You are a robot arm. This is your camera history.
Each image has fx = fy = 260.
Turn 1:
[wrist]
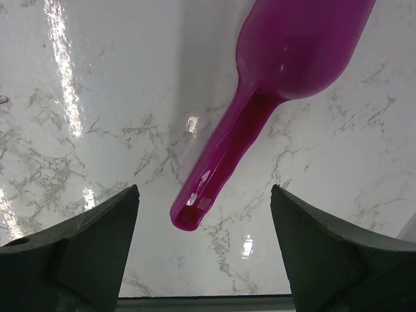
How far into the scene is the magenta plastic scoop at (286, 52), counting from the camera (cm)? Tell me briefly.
It's 12.1 centimeters away.
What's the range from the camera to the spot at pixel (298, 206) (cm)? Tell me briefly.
Its depth is about 10.6 centimeters.
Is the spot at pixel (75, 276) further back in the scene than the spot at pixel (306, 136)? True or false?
False
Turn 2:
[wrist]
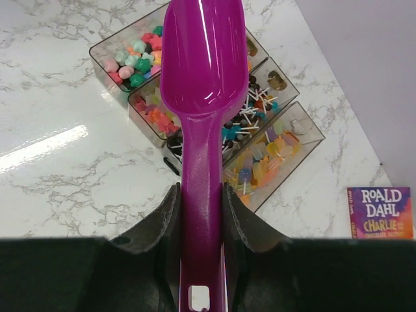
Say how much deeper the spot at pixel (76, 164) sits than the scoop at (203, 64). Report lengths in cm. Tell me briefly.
My estimate is 18.5 centimeters.
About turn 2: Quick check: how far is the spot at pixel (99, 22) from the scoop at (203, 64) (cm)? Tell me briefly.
The distance is about 32.4 centimeters.
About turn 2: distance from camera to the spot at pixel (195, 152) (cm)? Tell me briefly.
Around 13.9 centimeters.
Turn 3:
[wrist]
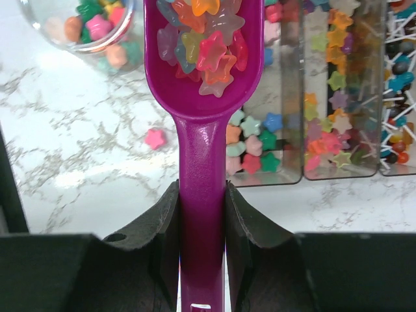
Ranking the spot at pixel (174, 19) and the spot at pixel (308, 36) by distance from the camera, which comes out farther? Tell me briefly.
It would be the spot at pixel (308, 36).
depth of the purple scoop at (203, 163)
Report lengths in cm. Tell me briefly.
The depth is 11.6 centimeters.
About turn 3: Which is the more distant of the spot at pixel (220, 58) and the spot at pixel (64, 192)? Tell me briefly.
The spot at pixel (64, 192) is further away.
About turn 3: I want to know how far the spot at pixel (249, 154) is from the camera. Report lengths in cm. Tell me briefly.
Roughly 29.0 centimeters from the viewpoint.
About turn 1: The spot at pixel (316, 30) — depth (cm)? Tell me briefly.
The camera is 11.4 centimeters from the spot at pixel (316, 30).
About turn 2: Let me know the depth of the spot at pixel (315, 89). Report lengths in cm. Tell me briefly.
It's 51.5 centimeters away.
